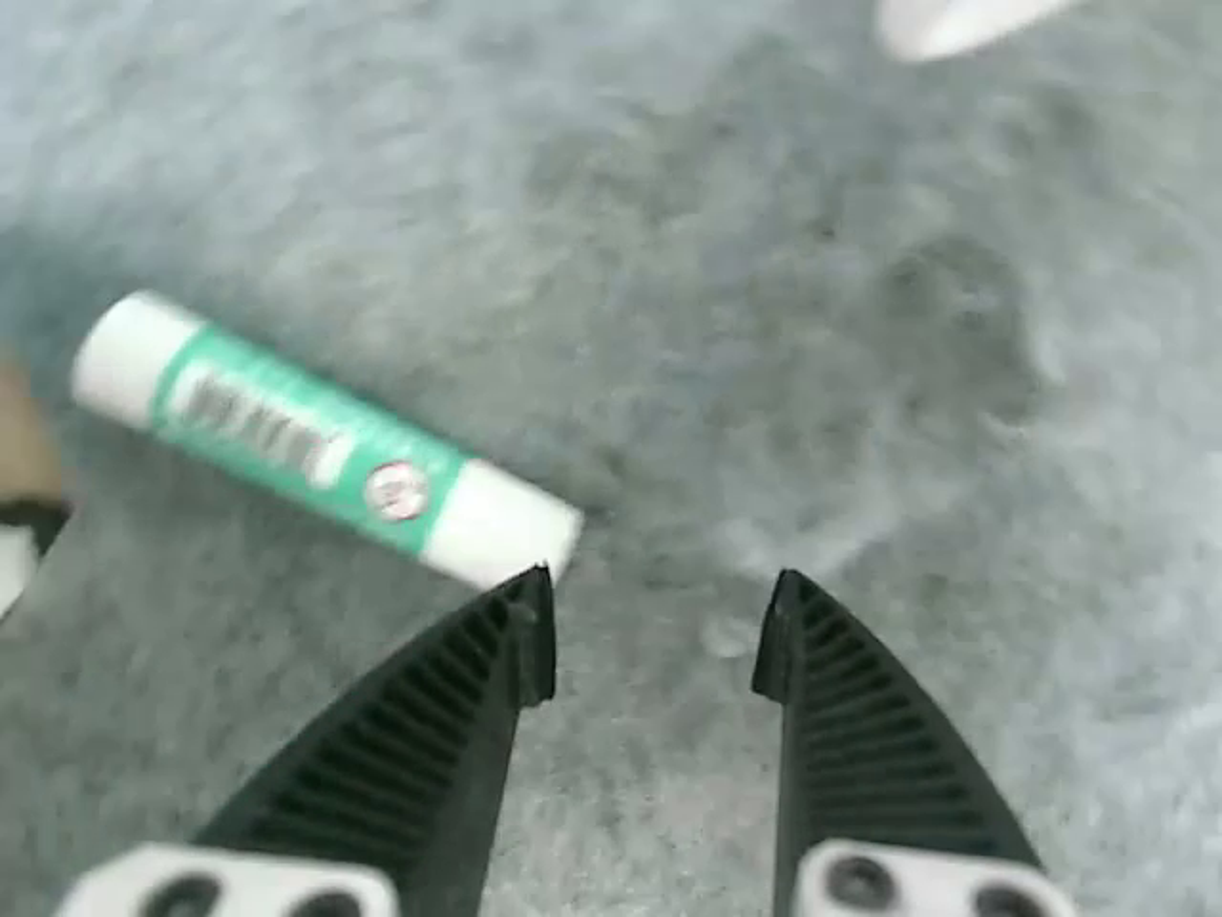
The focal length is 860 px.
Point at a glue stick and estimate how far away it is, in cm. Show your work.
Pixel: (317, 455)
Edges: (300, 502), (353, 396)
Apparent size = √((353 - 300)² + (502 - 396)²) = 119 px
Real size ≈ 2.0 cm
Depth = focal length · real size / apparent size = 860 · 2.0 / 119 = 14.5 cm
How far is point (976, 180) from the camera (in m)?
0.155
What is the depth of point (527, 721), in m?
0.169
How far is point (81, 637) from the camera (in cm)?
15.8
